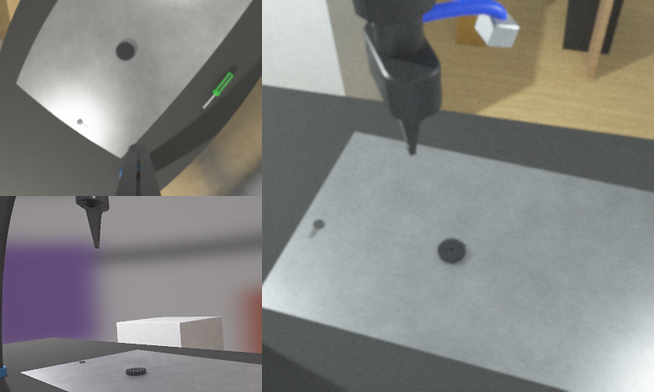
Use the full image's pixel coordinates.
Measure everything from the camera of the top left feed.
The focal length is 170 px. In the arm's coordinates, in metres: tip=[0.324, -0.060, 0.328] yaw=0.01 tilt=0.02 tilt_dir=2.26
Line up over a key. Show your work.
Key: at (81, 123)
Spot straight below the gripper: (139, 76)
Error right in the image ~ -0.166 m
Error up in the image ~ -0.135 m
Image right, in the arm's axes = (cos(yaw), sin(yaw)) = (cos(0.01), sin(0.01)) = (1.000, 0.010)
Image up, in the arm's axes = (-sin(yaw), cos(yaw)) = (-0.010, 1.000)
Move = error right * image right + error up * image up = -0.166 * (1.000, 0.010) + (-0.135) * (-0.010, 1.000) = (-0.165, -0.137) m
New position = tip + move = (0.324, -0.060) + (-0.165, -0.137) = (0.159, -0.197) m
Distance to move = sqrt((-0.165)**2 + (-0.137)**2) = 0.214 m
Lined up before moving (within 0.02 m)? 0.214 >= 0.02, so no
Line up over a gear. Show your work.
Gear: at (124, 54)
Spot straight below the gripper: (139, 76)
Error right in the image ~ -0.037 m
Error up in the image ~ 0.055 m
Image right, in the arm's axes = (cos(yaw), sin(yaw)) = (cos(0.01), sin(0.01)) = (1.000, 0.010)
Image up, in the arm's axes = (-sin(yaw), cos(yaw)) = (-0.010, 1.000)
Move = error right * image right + error up * image up = -0.037 * (1.000, 0.010) + 0.055 * (-0.010, 1.000) = (-0.038, 0.055) m
New position = tip + move = (0.324, -0.060) + (-0.038, 0.055) = (0.286, -0.005) m
Distance to move = sqrt((-0.038)**2 + 0.055**2) = 0.067 m
Lined up before moving (within 0.02 m)? 0.067 >= 0.02, so no
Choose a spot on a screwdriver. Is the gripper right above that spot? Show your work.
Screwdriver: at (220, 86)
Spot straight below the gripper: (139, 76)
Error right in the image ~ 0.211 m
Error up in the image ~ -0.018 m
Image right, in the arm's axes = (cos(yaw), sin(yaw)) = (cos(0.01), sin(0.01)) = (1.000, 0.010)
Image up, in the arm's axes = (-sin(yaw), cos(yaw)) = (-0.010, 1.000)
Move = error right * image right + error up * image up = 0.211 * (1.000, 0.010) + (-0.018) * (-0.010, 1.000) = (0.211, -0.016) m
New position = tip + move = (0.324, -0.060) + (0.211, -0.016) = (0.535, -0.076) m
Distance to move = sqrt(0.211**2 + (-0.016)**2) = 0.212 m
Lined up (within 0.02 m)? 0.212 >= 0.02, so no
